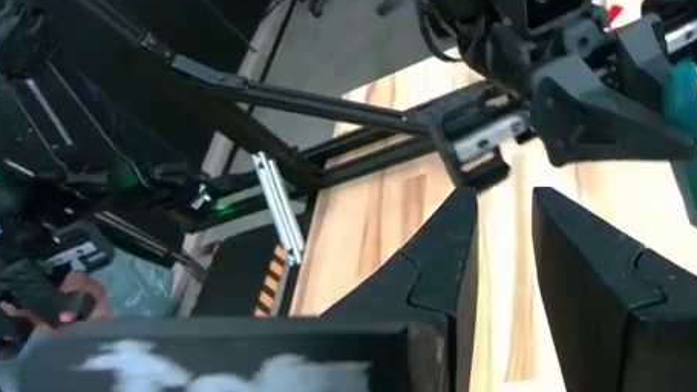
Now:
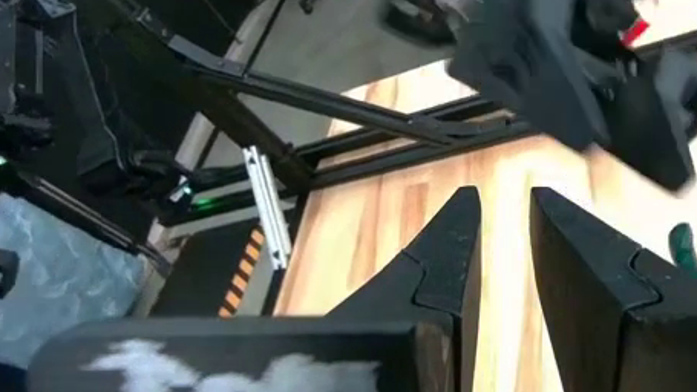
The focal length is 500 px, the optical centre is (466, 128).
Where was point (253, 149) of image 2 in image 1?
[261, 154]
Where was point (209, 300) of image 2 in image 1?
[243, 302]
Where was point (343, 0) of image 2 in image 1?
[351, 0]
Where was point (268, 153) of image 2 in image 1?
[276, 158]
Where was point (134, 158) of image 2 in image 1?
[154, 172]
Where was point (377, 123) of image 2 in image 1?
[375, 122]
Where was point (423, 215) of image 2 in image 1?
[422, 206]
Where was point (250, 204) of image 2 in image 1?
[264, 206]
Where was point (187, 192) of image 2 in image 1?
[207, 199]
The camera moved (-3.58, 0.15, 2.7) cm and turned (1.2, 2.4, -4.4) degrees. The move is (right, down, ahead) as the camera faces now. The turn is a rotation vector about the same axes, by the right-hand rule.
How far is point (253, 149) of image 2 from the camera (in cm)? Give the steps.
In image 1: (261, 154)
Lens distortion: small
Corrected for the turn = (261, 154) rotated by (-1.2, -2.4, 4.4) degrees = (234, 148)
Shift in x = 234 − 253 = -19 px
Pixels from centre = 234 − 466 = -232 px
Depth = (focal length × move right − pixels from centre × move ahead) / shift = (500 × (-3.58) − (-232) × 2.7) / (-19) = (-1790 − (-626.4)) / (-19) = -1163.6 / (-19) = 61.2 cm
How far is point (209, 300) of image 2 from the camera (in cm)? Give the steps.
In image 1: (243, 302)
Lens distortion: small
Corrected for the turn = (243, 302) rotated by (-1.2, -2.4, 4.4) degrees = (202, 299)
Shift in x = 202 − 209 = -7 px, too small to triangulate
Estimated depth ≈ 181.8 cm
